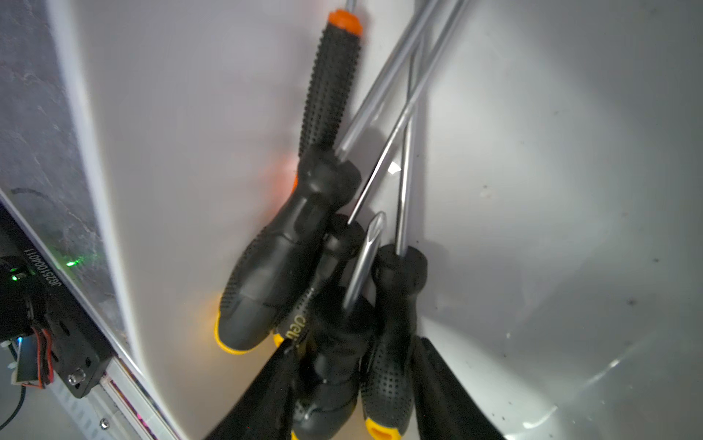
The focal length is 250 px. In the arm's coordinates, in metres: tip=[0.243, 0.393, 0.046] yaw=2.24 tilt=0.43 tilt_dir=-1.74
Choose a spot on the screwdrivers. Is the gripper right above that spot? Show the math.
Screwdrivers: pixel (330, 235)
Where the gripper would land: (354, 355)
Error right in the image ≈ -0.009 m
Error up in the image ≈ 0.044 m
Image right, in the arm's axes = (cos(yaw), sin(yaw)) = (cos(2.24), sin(2.24)) = (-0.620, 0.784)
Image up, in the arm's axes = (-sin(yaw), cos(yaw)) = (-0.784, -0.620)
Move = error right × image right + error up × image up = -0.009 × (-0.620, 0.784) + 0.044 × (-0.784, -0.620) = (-0.029, -0.034) m
New position = tip + move = (0.243, 0.393) + (-0.029, -0.034) = (0.214, 0.359) m
Length of the move = √((-0.029)² + (-0.034)²) = 0.045 m
Lined up (within 0.02 m)? 0.045 ≥ 0.02, so no
